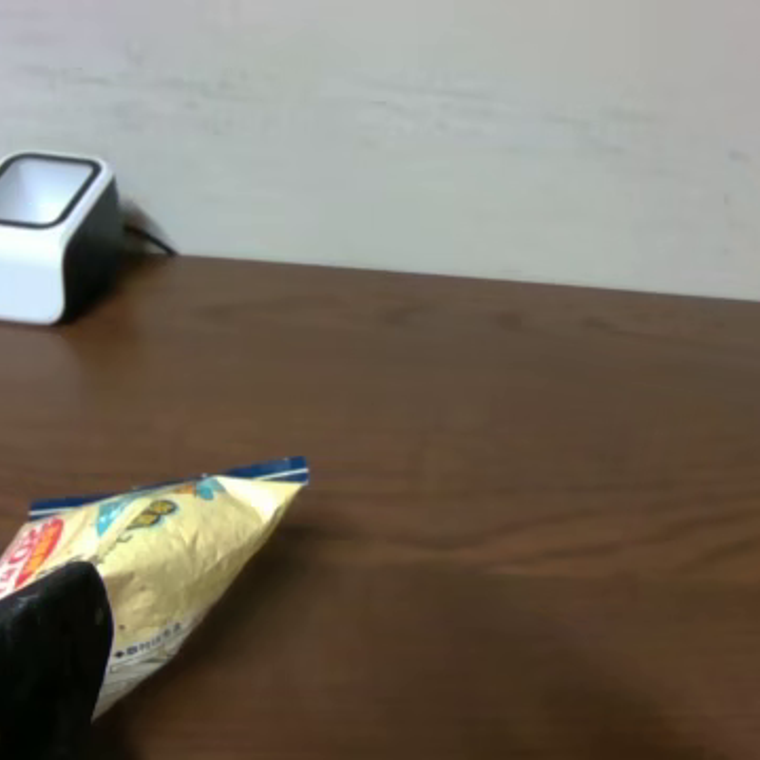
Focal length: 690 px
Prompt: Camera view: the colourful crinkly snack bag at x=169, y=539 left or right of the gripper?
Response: left

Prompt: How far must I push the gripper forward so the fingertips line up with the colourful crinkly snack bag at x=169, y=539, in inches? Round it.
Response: 4

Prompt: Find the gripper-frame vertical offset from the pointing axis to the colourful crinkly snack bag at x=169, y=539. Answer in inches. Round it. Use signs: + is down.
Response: 3

